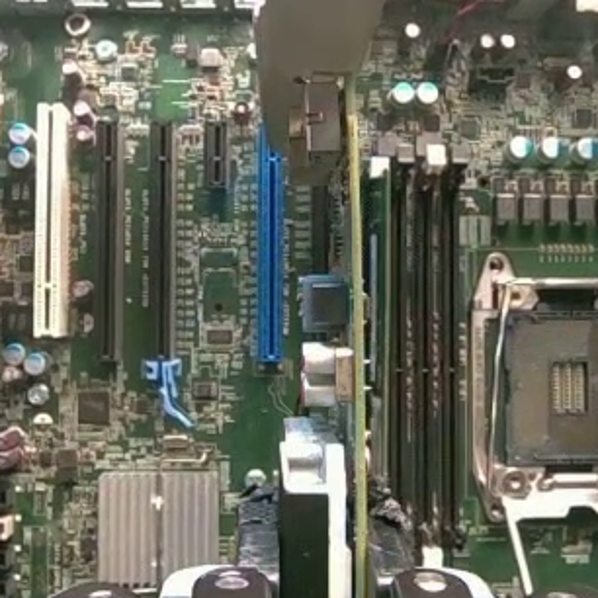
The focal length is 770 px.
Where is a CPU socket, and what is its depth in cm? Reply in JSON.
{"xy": [573, 380], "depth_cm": 29.8}
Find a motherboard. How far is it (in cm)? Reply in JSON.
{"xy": [184, 256], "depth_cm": 29.5}
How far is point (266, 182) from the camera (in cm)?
29.3
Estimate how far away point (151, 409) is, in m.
0.293
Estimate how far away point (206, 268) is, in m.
0.295
